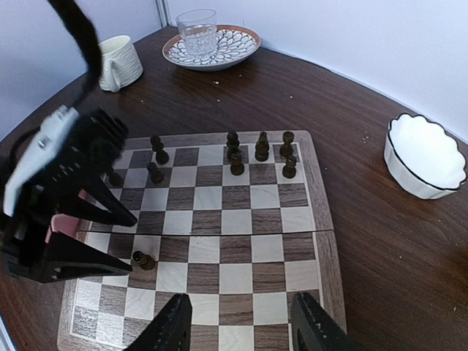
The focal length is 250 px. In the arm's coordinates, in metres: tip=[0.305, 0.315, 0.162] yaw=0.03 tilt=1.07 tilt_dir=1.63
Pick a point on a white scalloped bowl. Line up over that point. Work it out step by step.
White scalloped bowl: at (425, 161)
Going straight down, the gripper lands at: (248, 323)
Gap right in the picture ≈ 0.277 m
Gap up in the picture ≈ 0.185 m
Picture right, in the arm's axes = (cos(yaw), sin(yaw)) = (cos(0.03), sin(0.03)) = (1.000, 0.030)
Picture up, in the arm's axes = (-sin(yaw), cos(yaw)) = (-0.030, 1.000)
Move = gap right × picture right + gap up × picture up = 0.277 × (1.000, 0.030) + 0.185 × (-0.030, 1.000) = (0.271, 0.193) m
Goal = tip + move = (0.305, 0.315) + (0.271, 0.193) = (0.576, 0.508) m
Distance to move = √(0.271² + 0.193²) = 0.333 m
Lined up to begin with (within 0.02 m)? 0.333 ≥ 0.02, so no
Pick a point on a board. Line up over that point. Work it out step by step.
Board: at (243, 241)
Going straight down, the gripper lands at: (248, 323)
Gap right in the picture ≈ -0.004 m
Gap up in the picture ≈ 0.079 m
Picture right, in the arm's axes = (cos(yaw), sin(yaw)) = (cos(0.03), sin(0.03)) = (1.000, 0.030)
Picture up, in the arm's axes = (-sin(yaw), cos(yaw)) = (-0.030, 1.000)
Move = gap right × picture right + gap up × picture up = -0.004 × (1.000, 0.030) + 0.079 × (-0.030, 1.000) = (-0.006, 0.079) m
Goal = tip + move = (0.305, 0.315) + (-0.006, 0.079) = (0.299, 0.394) m
Distance to move = √((-0.006)² + 0.079²) = 0.079 m
Lined up to begin with (within 0.02 m)? 0.079 ≥ 0.02, so no
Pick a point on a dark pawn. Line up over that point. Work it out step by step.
Dark pawn: at (156, 144)
Going straight down, the gripper lands at: (248, 323)
Gap right in the picture ≈ -0.100 m
Gap up in the picture ≈ 0.183 m
Picture right, in the arm's axes = (cos(yaw), sin(yaw)) = (cos(0.03), sin(0.03)) = (1.000, 0.030)
Picture up, in the arm's axes = (-sin(yaw), cos(yaw)) = (-0.030, 1.000)
Move = gap right × picture right + gap up × picture up = -0.100 × (1.000, 0.030) + 0.183 × (-0.030, 1.000) = (-0.105, 0.180) m
Goal = tip + move = (0.305, 0.315) + (-0.105, 0.180) = (0.200, 0.495) m
Distance to move = √((-0.105)² + 0.180²) = 0.208 m
Lined up to begin with (within 0.02 m)? 0.208 ≥ 0.02, so no
